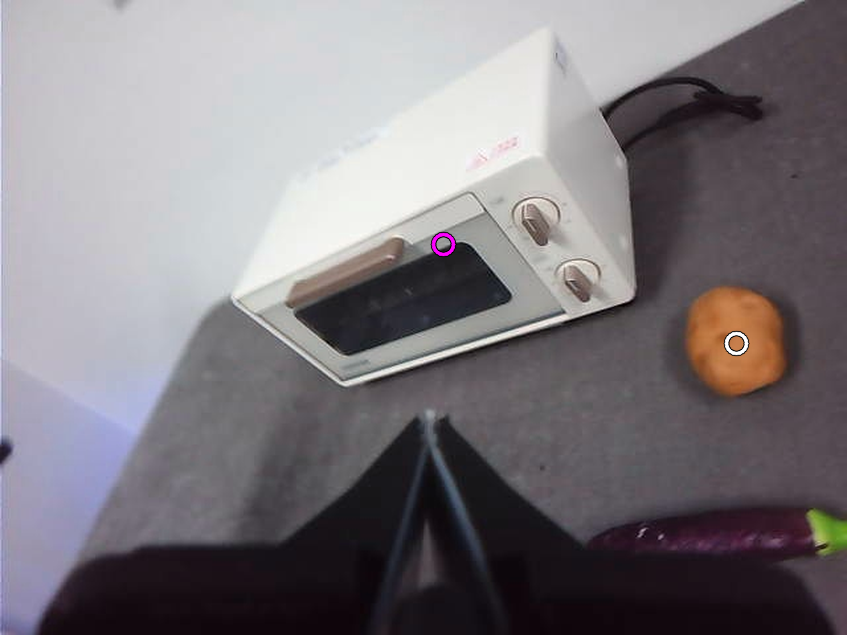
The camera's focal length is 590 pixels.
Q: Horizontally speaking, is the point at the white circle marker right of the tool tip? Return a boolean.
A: true
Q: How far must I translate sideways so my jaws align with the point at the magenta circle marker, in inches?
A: right: 0.4 in
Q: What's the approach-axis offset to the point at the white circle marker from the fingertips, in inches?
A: approx. 10.6 in
